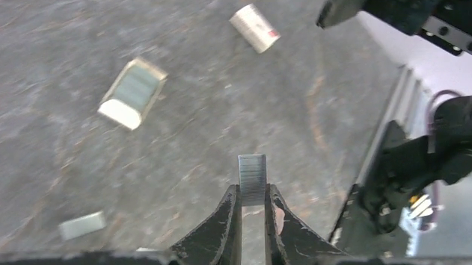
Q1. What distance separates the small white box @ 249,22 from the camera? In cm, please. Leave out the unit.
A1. 38.8

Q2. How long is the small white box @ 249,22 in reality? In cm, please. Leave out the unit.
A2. 5.5

